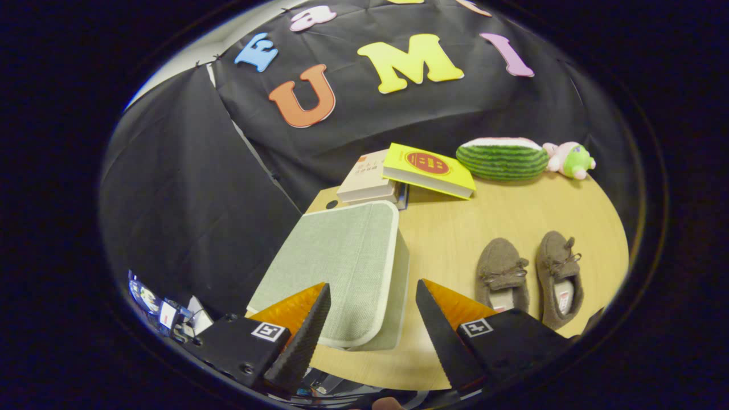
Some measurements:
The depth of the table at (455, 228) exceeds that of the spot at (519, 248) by 13 centimetres.
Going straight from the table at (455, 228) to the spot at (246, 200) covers 95 centimetres.
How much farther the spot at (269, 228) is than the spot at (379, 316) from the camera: 79 centimetres.
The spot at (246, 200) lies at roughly 81 centimetres from the camera.
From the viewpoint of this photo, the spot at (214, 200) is 65 centimetres away.
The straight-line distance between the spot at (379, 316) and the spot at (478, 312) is 10 centimetres.
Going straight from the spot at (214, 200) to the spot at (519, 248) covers 113 centimetres.
